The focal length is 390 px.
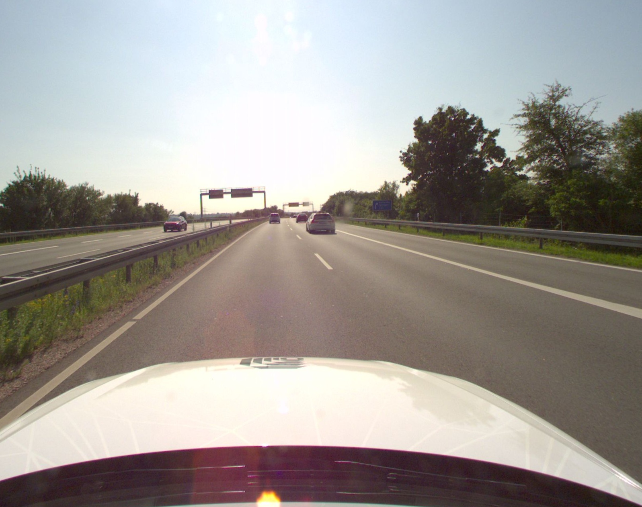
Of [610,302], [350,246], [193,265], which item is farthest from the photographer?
[350,246]

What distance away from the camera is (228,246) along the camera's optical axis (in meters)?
17.8

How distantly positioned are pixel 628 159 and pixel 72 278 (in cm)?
1712

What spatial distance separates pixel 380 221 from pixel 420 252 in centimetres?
2259

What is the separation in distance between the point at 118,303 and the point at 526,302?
6.78 m

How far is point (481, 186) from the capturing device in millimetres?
26429

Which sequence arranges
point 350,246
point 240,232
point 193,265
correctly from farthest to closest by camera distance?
point 240,232
point 350,246
point 193,265

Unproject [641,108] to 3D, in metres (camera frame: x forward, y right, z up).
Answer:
(14.31, 10.58, 4.88)

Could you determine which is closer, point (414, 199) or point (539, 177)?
point (539, 177)

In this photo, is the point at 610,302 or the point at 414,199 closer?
the point at 610,302

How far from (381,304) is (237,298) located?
2.48 m

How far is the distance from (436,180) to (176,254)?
71.8ft

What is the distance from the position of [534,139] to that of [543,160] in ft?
5.41

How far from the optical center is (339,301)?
6798 mm

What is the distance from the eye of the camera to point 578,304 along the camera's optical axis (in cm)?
689

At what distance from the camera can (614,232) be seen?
15767mm

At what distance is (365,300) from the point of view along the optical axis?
272 inches

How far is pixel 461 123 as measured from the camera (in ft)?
99.6

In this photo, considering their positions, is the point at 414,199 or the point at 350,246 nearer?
the point at 350,246

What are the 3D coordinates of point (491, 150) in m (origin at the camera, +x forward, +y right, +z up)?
(30.36, 12.31, 7.67)

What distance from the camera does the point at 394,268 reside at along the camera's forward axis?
35.2ft

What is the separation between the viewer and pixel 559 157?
18.9 meters

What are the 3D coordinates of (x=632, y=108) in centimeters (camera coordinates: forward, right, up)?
(1410, 1018, 484)
